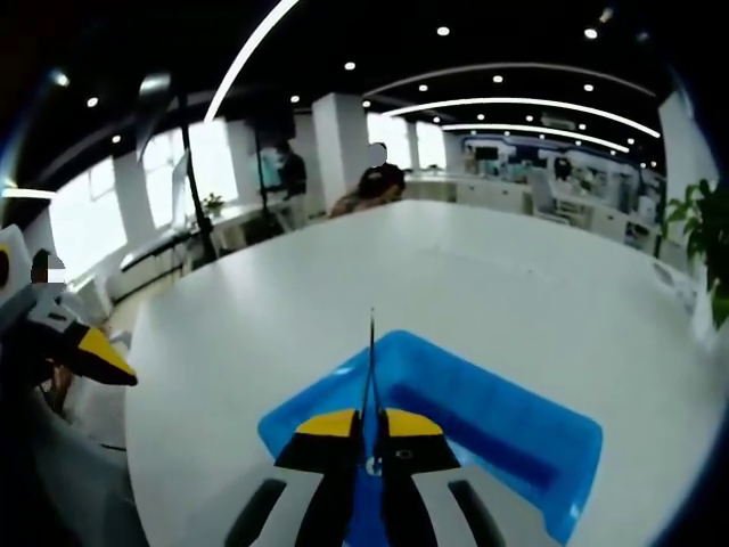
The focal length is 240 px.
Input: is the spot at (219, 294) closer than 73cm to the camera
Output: Yes
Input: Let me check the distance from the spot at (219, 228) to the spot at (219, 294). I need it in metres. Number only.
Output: 1.729
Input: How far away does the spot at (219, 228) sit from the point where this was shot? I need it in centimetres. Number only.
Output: 171.6
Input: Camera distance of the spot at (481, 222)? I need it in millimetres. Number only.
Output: 660
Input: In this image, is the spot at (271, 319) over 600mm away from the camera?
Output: No
